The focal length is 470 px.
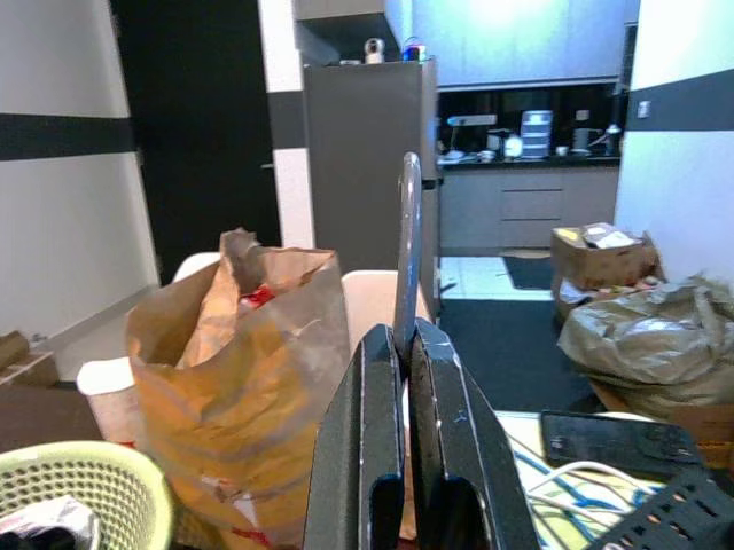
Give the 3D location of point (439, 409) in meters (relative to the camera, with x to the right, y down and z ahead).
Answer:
(0.011, 0.022, 0.075)

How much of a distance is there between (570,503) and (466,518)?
18.40 inches

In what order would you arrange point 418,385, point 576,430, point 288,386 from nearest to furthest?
point 418,385
point 288,386
point 576,430

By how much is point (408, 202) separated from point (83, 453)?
53.3 centimetres

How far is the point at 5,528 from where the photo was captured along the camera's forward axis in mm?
431

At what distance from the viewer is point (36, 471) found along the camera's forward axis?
1.591 feet

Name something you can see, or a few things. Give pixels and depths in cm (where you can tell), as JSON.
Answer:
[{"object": "brown paper bag", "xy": [241, 377], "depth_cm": 36.1}, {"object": "pale green basket", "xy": [82, 492], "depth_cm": 48.6}, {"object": "thin silver metal hanger hook", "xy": [407, 241]}]

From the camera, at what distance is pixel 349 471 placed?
0.221 feet

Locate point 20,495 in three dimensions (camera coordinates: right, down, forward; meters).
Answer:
(-0.360, 0.229, 0.474)

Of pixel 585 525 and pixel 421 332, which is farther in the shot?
pixel 585 525

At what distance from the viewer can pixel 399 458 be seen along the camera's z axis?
0.068m

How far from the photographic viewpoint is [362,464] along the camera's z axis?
67 mm

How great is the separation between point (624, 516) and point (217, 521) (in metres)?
0.350

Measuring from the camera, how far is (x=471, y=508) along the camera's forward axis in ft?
0.210

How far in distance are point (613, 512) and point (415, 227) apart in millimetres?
461

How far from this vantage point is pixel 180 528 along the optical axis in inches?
16.44

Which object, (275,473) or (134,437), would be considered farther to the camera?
(134,437)

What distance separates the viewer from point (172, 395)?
0.355 m
